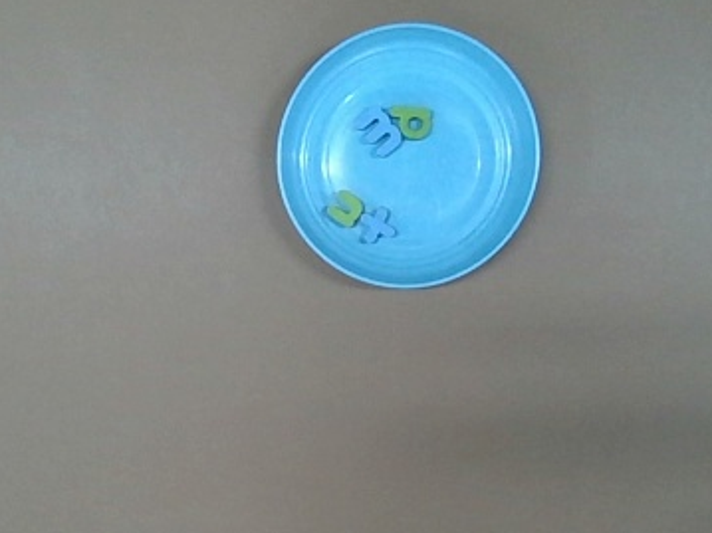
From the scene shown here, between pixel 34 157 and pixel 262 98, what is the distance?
7.56 inches

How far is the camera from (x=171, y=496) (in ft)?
2.07

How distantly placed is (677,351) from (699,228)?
9.9 centimetres

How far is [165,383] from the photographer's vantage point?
2.054 ft

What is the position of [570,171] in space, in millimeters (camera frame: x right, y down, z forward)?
(167, -73, 631)

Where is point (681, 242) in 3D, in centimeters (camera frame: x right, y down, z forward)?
(25.6, -1.7, 63.7)

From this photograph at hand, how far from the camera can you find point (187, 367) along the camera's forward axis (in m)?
0.63

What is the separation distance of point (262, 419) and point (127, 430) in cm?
11.5

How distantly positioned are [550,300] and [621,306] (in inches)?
2.26

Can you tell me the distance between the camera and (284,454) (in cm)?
63.2

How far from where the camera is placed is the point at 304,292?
2.058ft

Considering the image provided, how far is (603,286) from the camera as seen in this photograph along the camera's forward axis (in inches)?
25.03

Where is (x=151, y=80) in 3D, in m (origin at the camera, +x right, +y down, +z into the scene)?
(-0.164, -0.148, 0.615)

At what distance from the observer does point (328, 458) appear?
2.079ft

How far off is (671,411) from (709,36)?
29.5 cm

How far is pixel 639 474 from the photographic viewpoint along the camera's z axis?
2.111 feet

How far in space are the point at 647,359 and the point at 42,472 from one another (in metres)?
0.51

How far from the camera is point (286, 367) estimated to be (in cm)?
62.9
